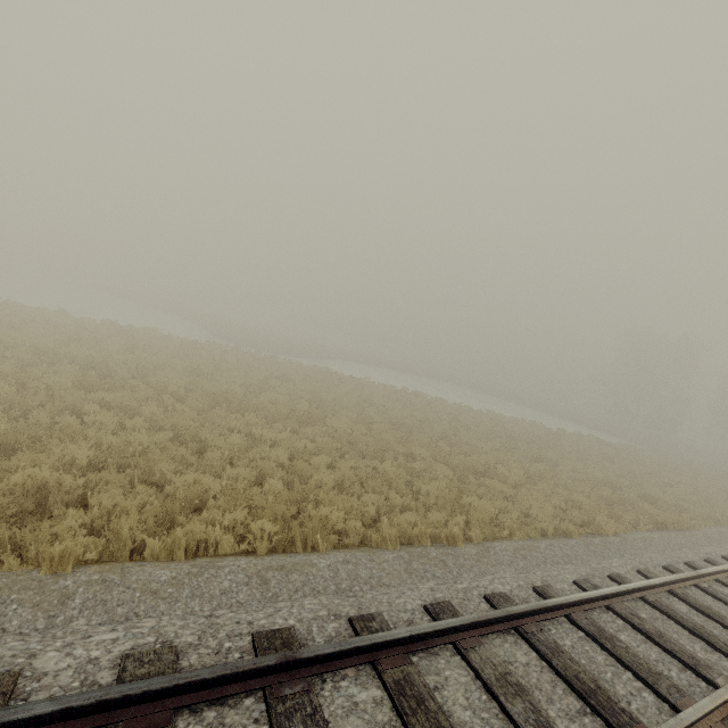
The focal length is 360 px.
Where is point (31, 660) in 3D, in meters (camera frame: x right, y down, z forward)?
(-2.62, 2.33, 2.87)

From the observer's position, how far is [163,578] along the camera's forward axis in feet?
13.7

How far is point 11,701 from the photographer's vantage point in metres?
2.58

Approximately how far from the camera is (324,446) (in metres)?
10.2

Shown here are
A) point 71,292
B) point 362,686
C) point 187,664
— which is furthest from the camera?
point 71,292

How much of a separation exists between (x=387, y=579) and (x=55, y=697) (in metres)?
3.76

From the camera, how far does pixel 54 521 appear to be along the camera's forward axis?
4984mm

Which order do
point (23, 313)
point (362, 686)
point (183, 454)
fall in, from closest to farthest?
1. point (362, 686)
2. point (183, 454)
3. point (23, 313)

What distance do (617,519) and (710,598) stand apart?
12.0 ft

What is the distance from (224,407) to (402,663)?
9.88m

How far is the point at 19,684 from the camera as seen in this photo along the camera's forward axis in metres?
2.69

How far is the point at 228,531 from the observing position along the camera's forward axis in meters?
6.11

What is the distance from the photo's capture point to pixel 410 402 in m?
22.4

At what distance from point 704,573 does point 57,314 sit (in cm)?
2727

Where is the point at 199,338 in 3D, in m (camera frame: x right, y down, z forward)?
(-14.31, -2.23, 31.69)

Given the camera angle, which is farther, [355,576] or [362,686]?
[355,576]

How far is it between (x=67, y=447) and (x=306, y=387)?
1215 cm

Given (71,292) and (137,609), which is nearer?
(137,609)

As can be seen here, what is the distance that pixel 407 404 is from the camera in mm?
22031

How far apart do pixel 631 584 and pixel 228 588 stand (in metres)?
6.50

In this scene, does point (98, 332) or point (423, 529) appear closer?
point (423, 529)

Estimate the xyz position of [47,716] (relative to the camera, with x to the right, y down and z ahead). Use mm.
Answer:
(-2074, 2305, 2383)

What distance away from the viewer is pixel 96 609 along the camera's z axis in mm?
3600
